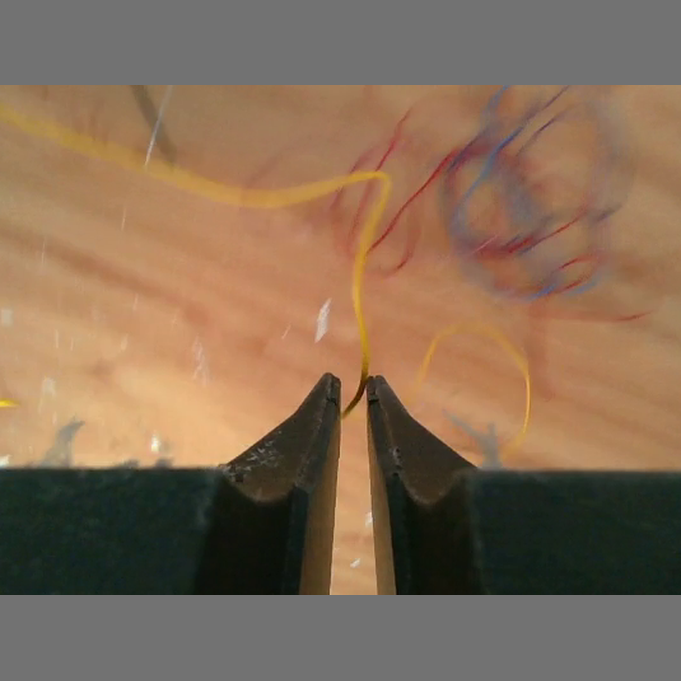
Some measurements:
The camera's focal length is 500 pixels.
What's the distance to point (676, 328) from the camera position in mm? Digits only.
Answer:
372
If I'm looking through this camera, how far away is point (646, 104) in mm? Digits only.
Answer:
384
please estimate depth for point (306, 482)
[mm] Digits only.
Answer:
76
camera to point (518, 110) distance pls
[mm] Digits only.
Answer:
379
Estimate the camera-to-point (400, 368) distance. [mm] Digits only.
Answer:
360
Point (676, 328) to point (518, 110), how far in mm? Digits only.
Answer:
211
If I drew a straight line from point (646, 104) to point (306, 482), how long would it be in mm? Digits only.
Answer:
453
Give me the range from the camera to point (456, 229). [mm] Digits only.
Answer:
370
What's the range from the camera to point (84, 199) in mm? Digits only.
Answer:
359
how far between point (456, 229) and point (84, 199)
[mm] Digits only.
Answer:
274
